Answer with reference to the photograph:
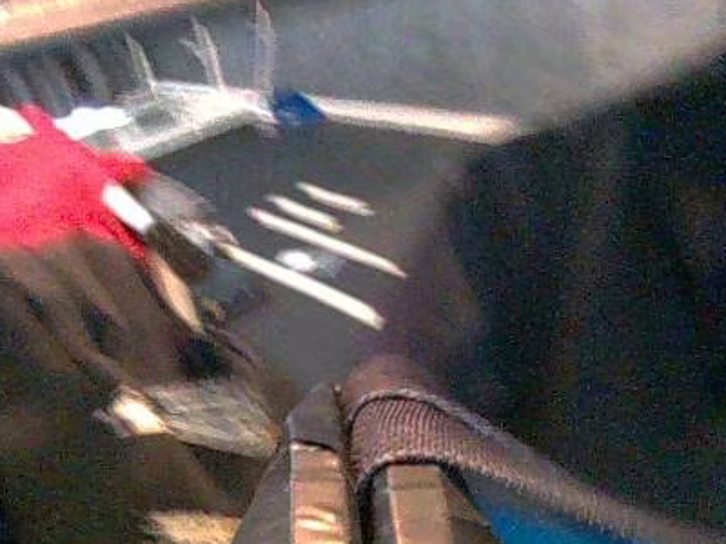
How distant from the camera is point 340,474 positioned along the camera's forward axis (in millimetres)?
79

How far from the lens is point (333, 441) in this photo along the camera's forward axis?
84 mm

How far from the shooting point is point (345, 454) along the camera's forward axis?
0.083 metres

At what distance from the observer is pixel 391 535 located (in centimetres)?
7.1

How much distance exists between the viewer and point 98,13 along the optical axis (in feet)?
0.768

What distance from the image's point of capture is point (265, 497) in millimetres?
77

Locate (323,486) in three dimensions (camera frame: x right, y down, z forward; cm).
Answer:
(-0.4, 2.3, 7.7)

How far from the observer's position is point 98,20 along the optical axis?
9.23 inches

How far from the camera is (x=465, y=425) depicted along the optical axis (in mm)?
90

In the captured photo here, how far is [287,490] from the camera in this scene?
0.076 metres
